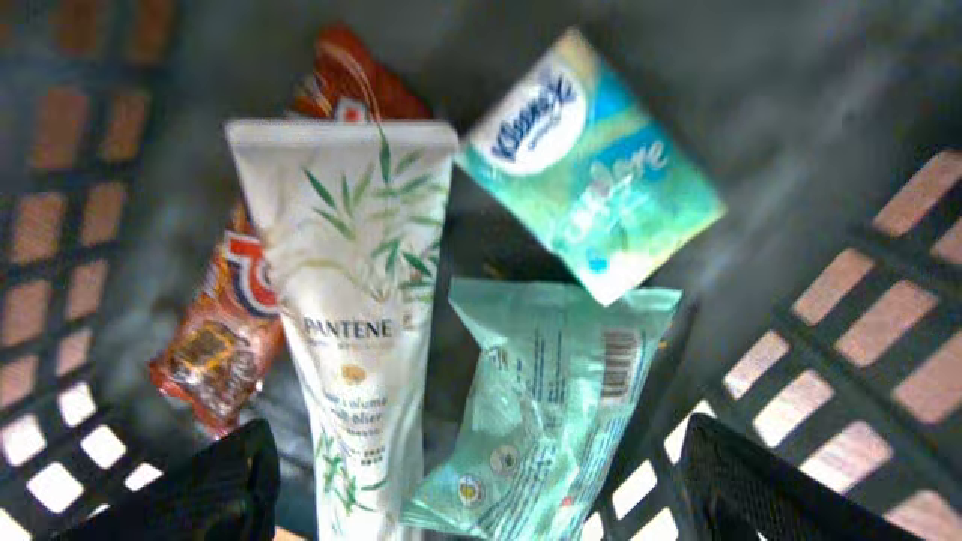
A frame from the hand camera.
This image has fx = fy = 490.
Operator: If the teal wipes pack at 568,350 and the red snack wrapper at 208,368 were packed into a tray keeping their left-to-right order from the photo, which end would the red snack wrapper at 208,368 go in, left or right?
1) right 2) left
Robot: 2
Operator: Suppose a grasp at the current spot misses the red snack wrapper at 208,368. Seen from the camera, which side of the red snack wrapper at 208,368 did the empty grasp land on, right or left?
1) right 2) left
Robot: 1
